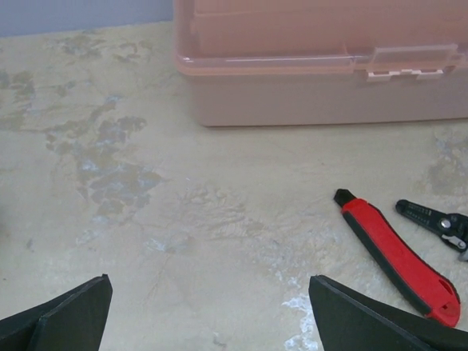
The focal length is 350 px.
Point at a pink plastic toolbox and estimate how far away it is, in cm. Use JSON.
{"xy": [287, 61], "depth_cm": 31.4}
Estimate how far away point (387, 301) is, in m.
0.333
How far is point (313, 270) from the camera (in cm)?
34.9
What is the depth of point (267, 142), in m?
0.415
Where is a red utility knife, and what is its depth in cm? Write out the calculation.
Position in the image: (426, 289)
Edges: (383, 270), (407, 246)
Apparent size = √((407 − 383)² + (270 − 246)²) = 34 px
Actual size ≈ 3.3 cm
Depth = focal length × actual size / apparent size = 350 × 3.3 / 34 = 34.0 cm
